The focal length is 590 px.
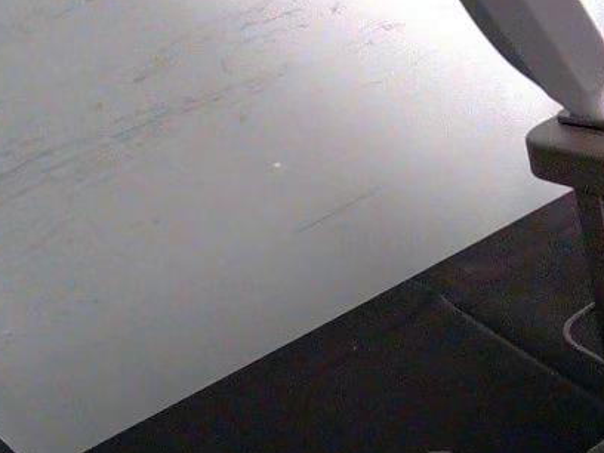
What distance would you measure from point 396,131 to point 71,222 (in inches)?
16.13

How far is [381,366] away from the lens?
1.388 ft

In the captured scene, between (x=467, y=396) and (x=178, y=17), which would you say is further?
(x=178, y=17)

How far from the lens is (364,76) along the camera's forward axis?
0.718 metres

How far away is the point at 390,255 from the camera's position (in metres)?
0.807

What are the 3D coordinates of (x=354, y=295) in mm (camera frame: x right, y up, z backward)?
(72, -95, -805)

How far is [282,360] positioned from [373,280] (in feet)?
1.174

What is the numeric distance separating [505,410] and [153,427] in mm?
265

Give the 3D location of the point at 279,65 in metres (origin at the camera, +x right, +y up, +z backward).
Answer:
(-0.027, 0.184, -0.678)

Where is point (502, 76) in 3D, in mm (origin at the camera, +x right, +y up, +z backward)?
(266, 199, -786)

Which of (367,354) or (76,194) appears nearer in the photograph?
(367,354)

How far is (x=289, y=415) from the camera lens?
413 millimetres

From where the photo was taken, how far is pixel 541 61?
219 mm

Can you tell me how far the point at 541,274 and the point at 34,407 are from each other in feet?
1.948

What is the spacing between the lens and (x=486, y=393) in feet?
1.227

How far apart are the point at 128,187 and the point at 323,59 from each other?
0.889 ft

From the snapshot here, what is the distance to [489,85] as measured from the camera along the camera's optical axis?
2.572 ft

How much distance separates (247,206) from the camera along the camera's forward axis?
2.342 feet

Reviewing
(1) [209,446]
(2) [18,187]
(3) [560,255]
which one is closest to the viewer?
(1) [209,446]

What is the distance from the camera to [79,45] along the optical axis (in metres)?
0.600

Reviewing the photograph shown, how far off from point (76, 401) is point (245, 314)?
9.27 inches

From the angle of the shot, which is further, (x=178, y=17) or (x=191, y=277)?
(x=191, y=277)

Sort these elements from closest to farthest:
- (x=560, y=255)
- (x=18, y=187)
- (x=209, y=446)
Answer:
1. (x=209, y=446)
2. (x=560, y=255)
3. (x=18, y=187)
